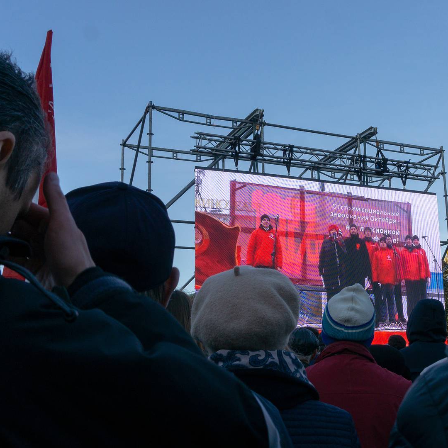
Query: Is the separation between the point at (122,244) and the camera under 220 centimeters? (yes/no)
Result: yes
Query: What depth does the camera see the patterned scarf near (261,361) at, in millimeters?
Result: I'd say 2060 millimeters.
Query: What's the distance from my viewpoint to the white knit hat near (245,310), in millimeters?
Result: About 2099 millimeters.
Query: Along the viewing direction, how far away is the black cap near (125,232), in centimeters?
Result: I'd say 168.0 centimeters.
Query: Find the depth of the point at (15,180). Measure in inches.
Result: 58.3 inches or so.
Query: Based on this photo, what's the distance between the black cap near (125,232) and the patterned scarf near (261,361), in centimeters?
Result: Roughly 54.7 centimeters.
